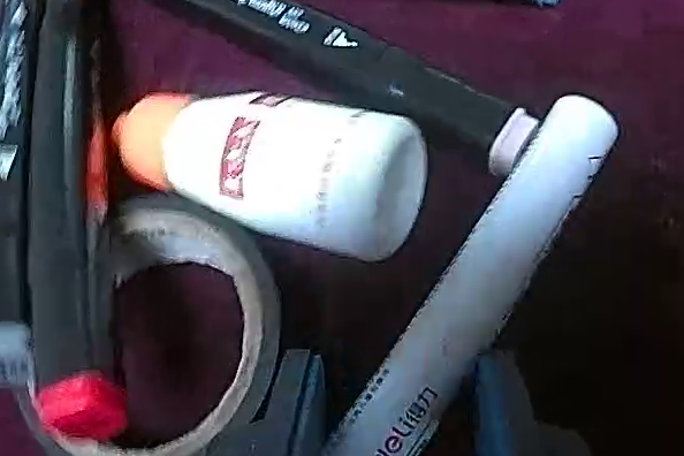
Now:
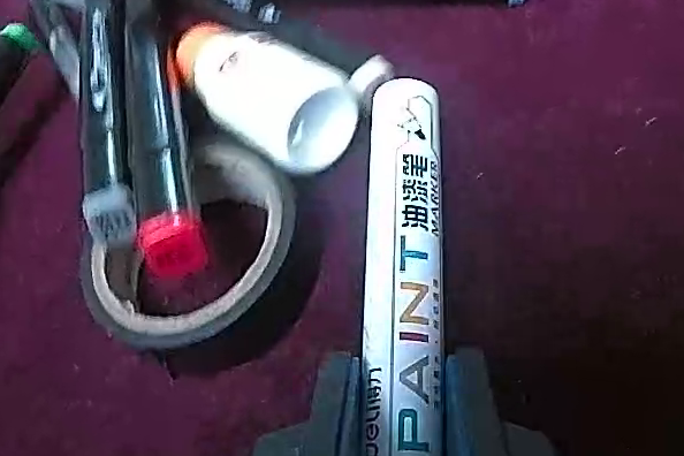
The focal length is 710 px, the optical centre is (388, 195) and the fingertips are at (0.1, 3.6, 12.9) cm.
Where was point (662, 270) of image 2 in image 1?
out of view
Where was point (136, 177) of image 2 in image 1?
[40, 302]
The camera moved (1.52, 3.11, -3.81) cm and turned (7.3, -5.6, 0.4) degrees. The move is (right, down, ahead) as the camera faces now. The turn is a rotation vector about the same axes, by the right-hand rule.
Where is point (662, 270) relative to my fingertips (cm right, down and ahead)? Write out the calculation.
In image 1: out of view, so can't triangulate
Depth by eye ≈ 14.9 cm
Right of the camera ≈ 6.1 cm
Down from the camera ≈ 1.7 cm
Offset = (right, down, depth) - fingertips = (6.1, 1.7, 14.9) - (0.1, 3.6, 12.9) = (6.0, -1.9, 2.0) cm
Would closing now pinch that exact spot? no
